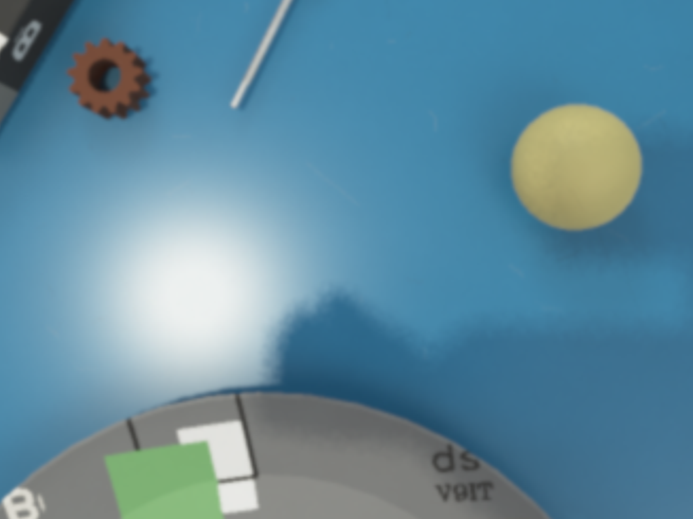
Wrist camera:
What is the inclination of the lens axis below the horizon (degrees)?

89

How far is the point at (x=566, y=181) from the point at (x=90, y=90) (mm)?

169

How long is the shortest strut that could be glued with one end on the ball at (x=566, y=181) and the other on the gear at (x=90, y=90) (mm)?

134

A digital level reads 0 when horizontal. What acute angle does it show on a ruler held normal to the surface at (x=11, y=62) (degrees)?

0

